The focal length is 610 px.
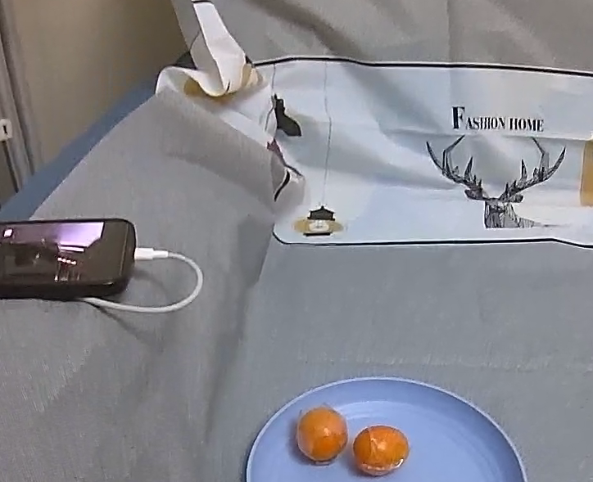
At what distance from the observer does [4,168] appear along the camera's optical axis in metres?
0.852

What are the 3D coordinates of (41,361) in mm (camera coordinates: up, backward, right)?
(-62, -311, -141)

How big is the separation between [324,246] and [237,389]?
0.265 metres

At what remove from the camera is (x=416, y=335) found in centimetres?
56.8

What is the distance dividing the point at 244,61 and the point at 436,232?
0.303m

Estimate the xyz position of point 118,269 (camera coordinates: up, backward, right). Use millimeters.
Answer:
(-15, -367, -110)

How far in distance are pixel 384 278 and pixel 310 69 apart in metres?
0.289

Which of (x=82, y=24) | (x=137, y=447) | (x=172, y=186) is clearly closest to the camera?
(x=137, y=447)

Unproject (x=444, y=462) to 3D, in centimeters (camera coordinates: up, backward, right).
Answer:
(-16.3, -42.4, 11.1)

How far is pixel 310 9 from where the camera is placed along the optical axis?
2.405 feet

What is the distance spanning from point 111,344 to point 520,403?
34.3 centimetres

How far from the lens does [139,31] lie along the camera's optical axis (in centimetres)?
97.1

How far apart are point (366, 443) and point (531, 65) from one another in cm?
55.3

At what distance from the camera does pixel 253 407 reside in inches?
18.39

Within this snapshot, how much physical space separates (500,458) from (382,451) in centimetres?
9.2

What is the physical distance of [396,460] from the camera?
41.0cm

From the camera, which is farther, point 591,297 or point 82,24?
point 82,24

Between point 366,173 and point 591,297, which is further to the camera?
point 366,173

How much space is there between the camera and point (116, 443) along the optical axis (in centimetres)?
31.5

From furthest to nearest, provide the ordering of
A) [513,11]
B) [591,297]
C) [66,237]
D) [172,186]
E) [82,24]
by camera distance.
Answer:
[82,24] > [513,11] > [591,297] > [172,186] > [66,237]

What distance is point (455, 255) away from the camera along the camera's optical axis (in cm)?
68.4

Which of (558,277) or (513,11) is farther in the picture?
(513,11)

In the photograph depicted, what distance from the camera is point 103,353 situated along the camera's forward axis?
1.116 feet
